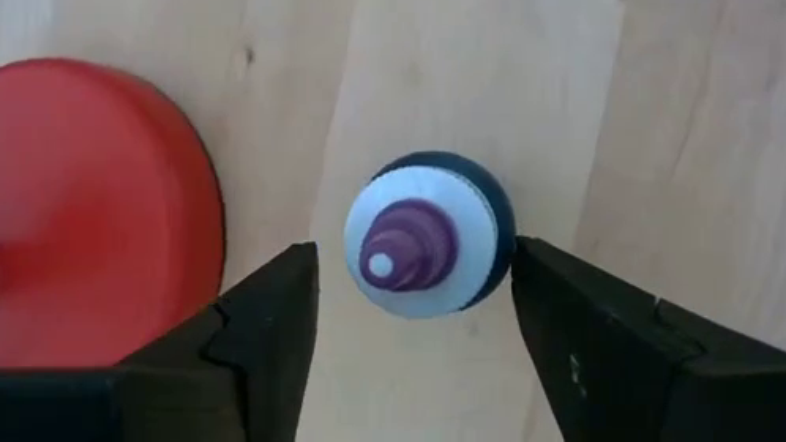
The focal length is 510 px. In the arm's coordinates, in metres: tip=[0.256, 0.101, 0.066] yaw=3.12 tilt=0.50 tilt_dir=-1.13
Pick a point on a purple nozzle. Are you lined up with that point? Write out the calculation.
Purple nozzle: pixel (411, 242)
Where the gripper would land: (411, 251)
Error right in the picture ≈ 0.004 m
Error up in the picture ≈ 0.003 m
Picture right, in the arm's axes = (cos(yaw), sin(yaw)) = (cos(3.12), sin(3.12)) = (-1.000, 0.022)
Picture up, in the arm's axes = (-sin(yaw), cos(yaw)) = (-0.022, -1.000)
Move = error right * picture right + error up * picture up = 0.004 * (-1.000, 0.022) + 0.003 * (-0.022, -1.000) = (-0.004, -0.003) m
Target = tip + move = (0.256, 0.101) + (-0.004, -0.003) = (0.252, 0.098) m
Length of the move = sqrt((-0.004)^2 + (-0.003)^2) = 0.005 m
Lined up (within 0.02 m)? 0.005 < 0.02, so yes
